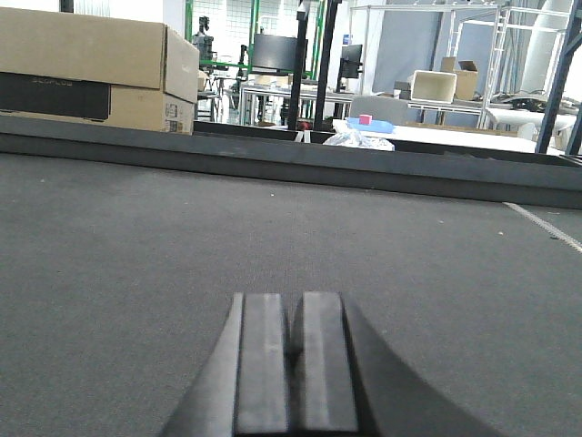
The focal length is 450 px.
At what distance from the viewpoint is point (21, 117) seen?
0.92 m

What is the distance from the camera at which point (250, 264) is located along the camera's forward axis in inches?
21.55

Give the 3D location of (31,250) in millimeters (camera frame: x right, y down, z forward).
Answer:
(-303, 54, 530)

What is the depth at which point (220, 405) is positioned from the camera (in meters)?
0.08

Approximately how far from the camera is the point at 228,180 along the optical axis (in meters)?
0.91

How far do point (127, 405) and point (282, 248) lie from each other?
314mm

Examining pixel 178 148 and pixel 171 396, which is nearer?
pixel 171 396

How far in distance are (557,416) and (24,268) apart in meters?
0.52

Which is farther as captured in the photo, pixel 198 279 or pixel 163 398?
pixel 198 279

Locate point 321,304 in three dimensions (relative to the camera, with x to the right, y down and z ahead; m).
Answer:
(0.007, 0.023, 0.106)

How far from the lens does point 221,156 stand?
0.93 metres

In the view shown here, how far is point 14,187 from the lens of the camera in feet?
2.46

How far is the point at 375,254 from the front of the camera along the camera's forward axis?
0.61 m

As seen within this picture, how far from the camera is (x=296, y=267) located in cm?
55.3

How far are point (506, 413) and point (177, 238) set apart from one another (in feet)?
1.39

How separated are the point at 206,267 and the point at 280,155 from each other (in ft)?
1.43

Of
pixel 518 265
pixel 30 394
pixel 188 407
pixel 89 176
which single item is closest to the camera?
pixel 188 407

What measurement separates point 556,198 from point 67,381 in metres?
0.97

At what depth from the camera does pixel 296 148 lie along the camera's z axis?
92.7 cm

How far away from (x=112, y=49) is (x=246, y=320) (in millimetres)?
945

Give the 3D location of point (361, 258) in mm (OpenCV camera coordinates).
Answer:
(95, 71, 596)

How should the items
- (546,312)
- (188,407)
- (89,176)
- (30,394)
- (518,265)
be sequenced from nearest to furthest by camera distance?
(188,407) < (30,394) < (546,312) < (518,265) < (89,176)

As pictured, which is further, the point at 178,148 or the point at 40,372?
the point at 178,148
